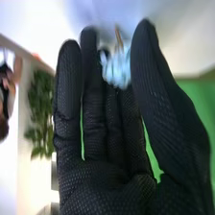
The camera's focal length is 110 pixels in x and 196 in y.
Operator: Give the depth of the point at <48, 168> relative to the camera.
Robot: That's 3.004 metres.
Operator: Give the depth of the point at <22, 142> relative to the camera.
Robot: That's 2.379 metres.
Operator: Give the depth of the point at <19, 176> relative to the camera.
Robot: That's 2.316 metres.
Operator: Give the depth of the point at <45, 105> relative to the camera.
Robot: That's 2.669 metres.
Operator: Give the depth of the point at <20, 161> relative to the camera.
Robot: That's 2.334 metres.
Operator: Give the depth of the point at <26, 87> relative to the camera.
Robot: That's 2.475 metres.
